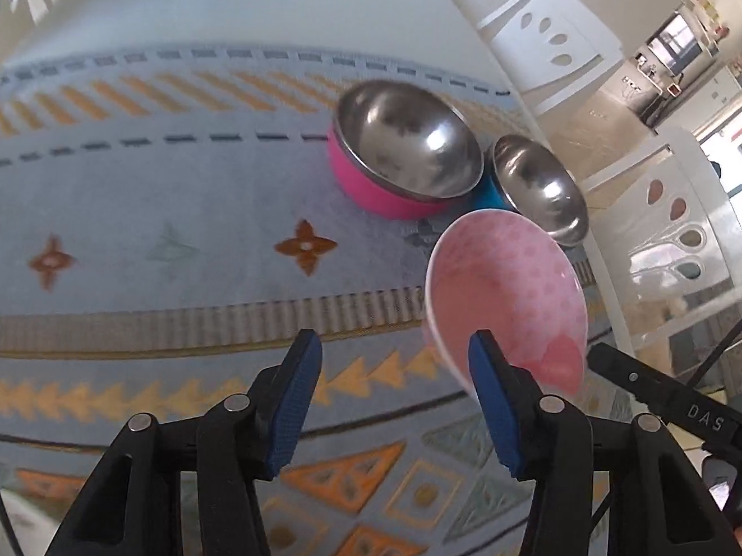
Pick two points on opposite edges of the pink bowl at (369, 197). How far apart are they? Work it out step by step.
True size ~ 8.1 cm
Edge pixels: (329, 156), (428, 216)
Size in the image = sqrt((428 - 329)**2 + (216 - 156)**2) = 116 px
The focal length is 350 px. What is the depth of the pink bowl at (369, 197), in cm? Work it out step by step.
Depth = focal length * true size / size in the image = 350 * 8.1 / 116 = 24.4 cm
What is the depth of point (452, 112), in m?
0.271
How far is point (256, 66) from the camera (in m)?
0.296
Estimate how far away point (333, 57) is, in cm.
34.7
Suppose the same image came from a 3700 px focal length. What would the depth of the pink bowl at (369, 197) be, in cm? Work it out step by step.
Depth = focal length * true size / size in the image = 3700 * 8.1 / 116 = 258.4 cm
